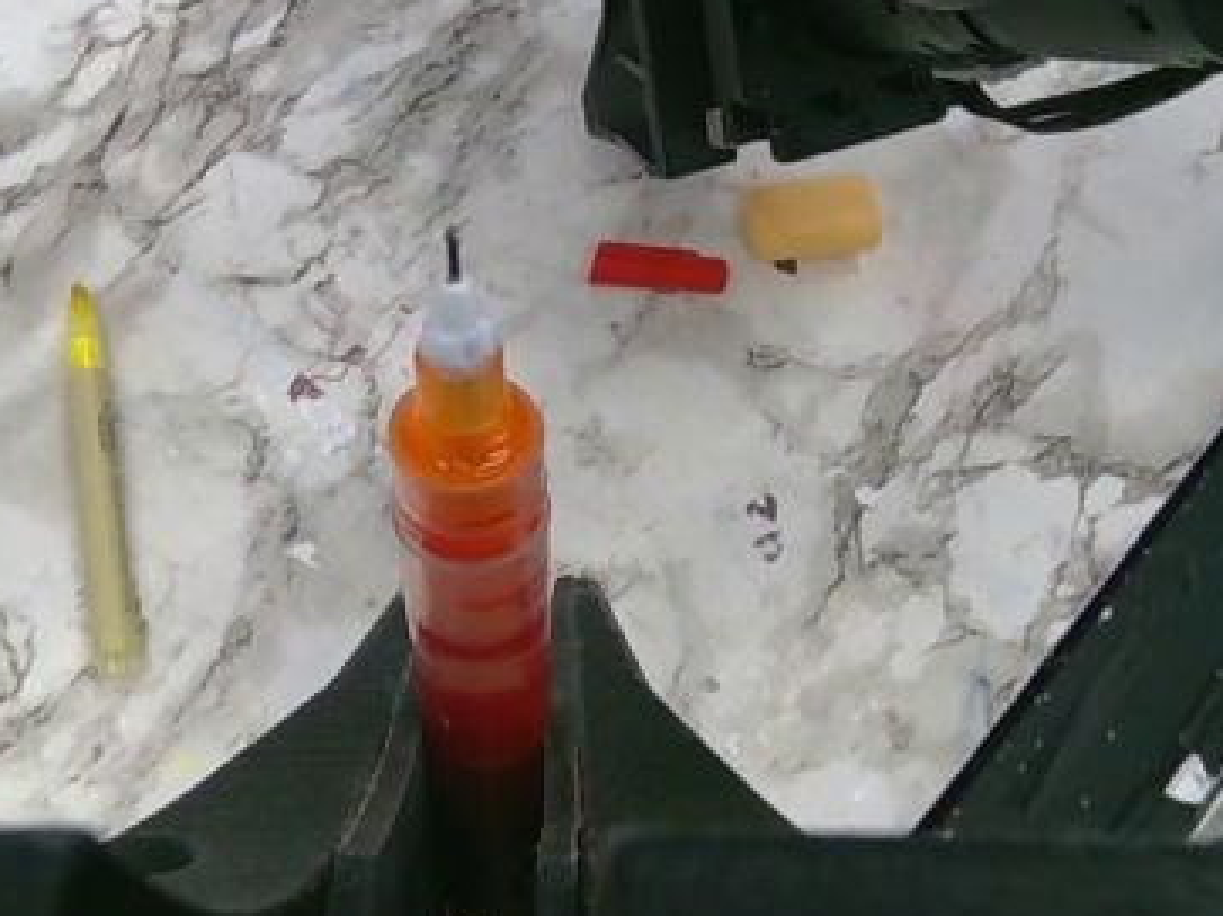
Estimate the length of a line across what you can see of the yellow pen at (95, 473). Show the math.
Physical span ≈ 10.3 cm
Edge pixels: (72, 289), (122, 675)
Span in the image = √((122 - 72)² + (675 - 289)²) = 389 px
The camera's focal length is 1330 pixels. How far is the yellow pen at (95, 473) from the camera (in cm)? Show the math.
Depth = focal length × physical span / span in the image = 1330 × 10.3 / 389 = 35.2 cm
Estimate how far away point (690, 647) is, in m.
0.372
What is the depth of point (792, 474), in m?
0.393
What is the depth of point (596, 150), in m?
0.406
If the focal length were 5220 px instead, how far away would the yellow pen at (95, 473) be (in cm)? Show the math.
Depth = focal length × physical span / span in the image = 5220 × 10.3 / 389 = 138.2 cm
